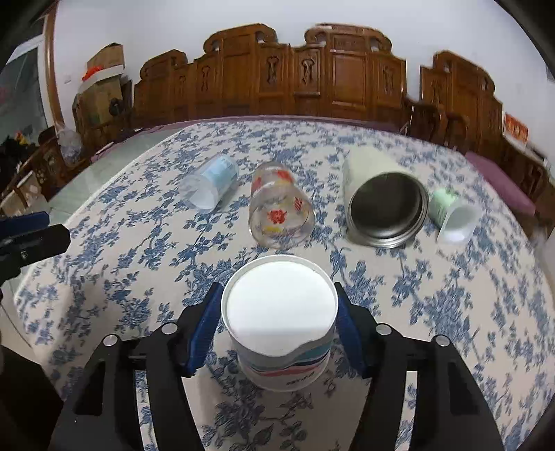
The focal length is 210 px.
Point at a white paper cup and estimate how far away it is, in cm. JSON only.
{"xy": [283, 326], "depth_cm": 8.2}
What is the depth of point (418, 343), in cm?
6.3
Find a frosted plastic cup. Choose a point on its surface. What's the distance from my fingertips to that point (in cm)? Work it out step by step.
Where the fingertips would meet: at (278, 292), depth: about 12.9 cm
Frosted plastic cup: at (210, 187), depth: about 25.9 cm
Ahead = object depth - fingertip depth = 25.9 - 12.9 = 13.0 cm
Right of the fingertips: about -8.5 cm
Down from the fingertips: about -9.5 cm
Distance = sqrt(ahead^2 + right^2 + down^2) = sqrt(13.0^2 + (-8.5)^2 + (-9.5)^2) = 18.2 cm
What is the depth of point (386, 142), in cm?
48.6
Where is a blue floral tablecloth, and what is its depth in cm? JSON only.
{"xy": [139, 226], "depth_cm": 27.0}
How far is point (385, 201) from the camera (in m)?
0.224
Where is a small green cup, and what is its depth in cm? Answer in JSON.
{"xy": [451, 215], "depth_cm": 19.8}
